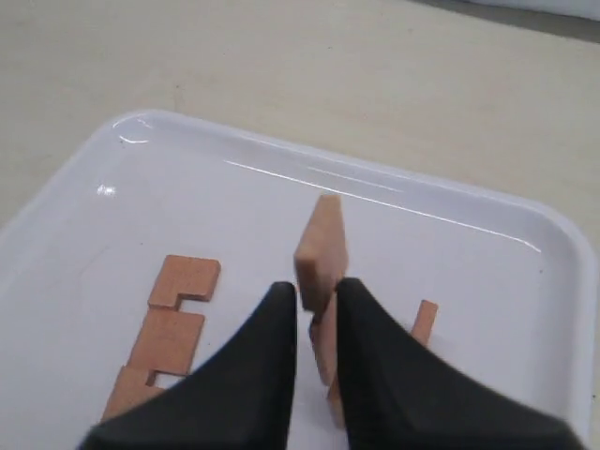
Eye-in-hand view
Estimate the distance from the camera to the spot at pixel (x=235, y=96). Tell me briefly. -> It's about 29.9 cm away.
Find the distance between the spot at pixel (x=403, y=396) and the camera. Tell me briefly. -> 6.4 cm.
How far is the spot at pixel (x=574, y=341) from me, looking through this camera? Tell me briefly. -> I'd say 17.9 cm.
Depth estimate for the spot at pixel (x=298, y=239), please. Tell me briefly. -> I'd estimate 22.5 cm.
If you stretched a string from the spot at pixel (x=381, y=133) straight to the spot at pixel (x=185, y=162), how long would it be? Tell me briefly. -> They're about 11.4 cm apart.
